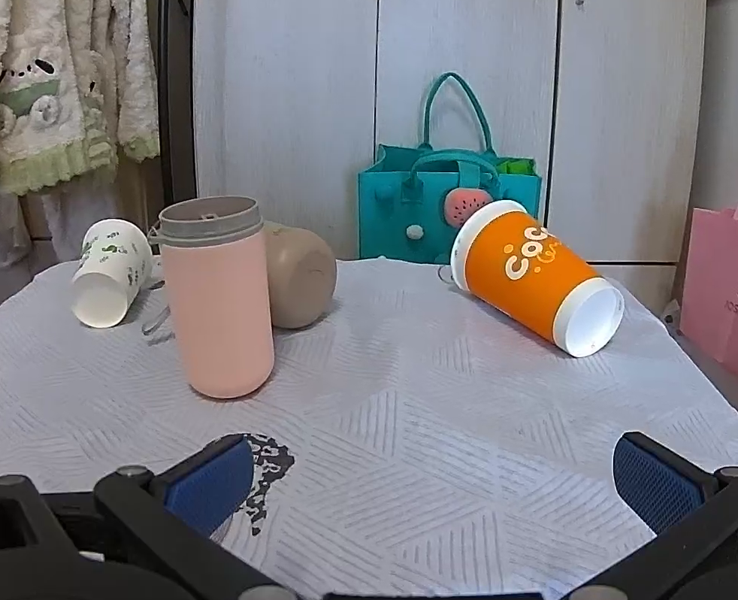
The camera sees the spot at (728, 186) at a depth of 95 centimetres.
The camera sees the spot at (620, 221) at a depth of 110 centimetres.
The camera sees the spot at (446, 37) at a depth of 95 centimetres.
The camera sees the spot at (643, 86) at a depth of 99 centimetres.
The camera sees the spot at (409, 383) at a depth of 35 centimetres.
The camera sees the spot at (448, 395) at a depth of 33 centimetres.
